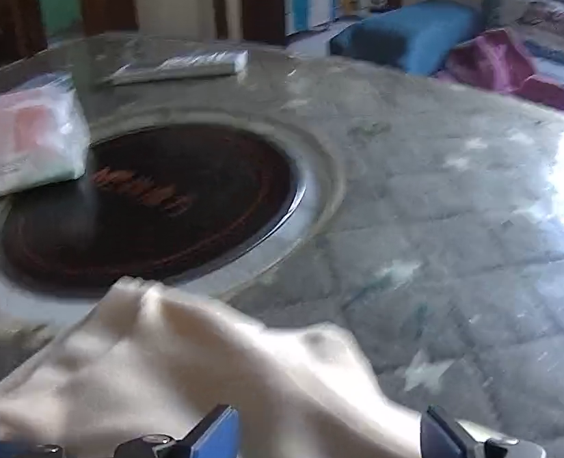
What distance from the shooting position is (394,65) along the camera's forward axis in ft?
3.964

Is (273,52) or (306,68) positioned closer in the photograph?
(306,68)

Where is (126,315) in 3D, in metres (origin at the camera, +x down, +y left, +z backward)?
(0.037, 0.070, -0.218)

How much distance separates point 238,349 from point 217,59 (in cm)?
45.8

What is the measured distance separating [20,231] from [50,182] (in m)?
0.068

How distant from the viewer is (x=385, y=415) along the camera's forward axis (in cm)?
17.7

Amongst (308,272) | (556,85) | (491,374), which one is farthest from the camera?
(556,85)

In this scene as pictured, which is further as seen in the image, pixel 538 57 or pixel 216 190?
pixel 538 57

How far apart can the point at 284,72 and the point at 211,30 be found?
222.9cm

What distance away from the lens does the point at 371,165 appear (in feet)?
1.214

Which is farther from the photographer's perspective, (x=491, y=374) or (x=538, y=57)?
(x=538, y=57)

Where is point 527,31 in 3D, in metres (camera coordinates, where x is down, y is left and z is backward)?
(-0.684, -0.789, -1.458)

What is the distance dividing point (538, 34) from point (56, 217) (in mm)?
1603

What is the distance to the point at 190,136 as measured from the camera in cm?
44.0

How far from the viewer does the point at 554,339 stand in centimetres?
21.9

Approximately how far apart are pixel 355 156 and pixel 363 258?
12.6 cm

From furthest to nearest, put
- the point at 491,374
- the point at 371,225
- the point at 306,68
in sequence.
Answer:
the point at 306,68 → the point at 371,225 → the point at 491,374

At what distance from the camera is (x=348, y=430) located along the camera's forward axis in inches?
6.45

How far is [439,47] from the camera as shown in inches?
53.88

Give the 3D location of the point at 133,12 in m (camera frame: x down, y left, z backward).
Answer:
(-1.275, 0.875, -2.695)

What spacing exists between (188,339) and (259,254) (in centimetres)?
9.7

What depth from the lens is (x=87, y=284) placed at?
0.934 feet

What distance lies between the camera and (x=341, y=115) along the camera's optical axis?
45.1cm
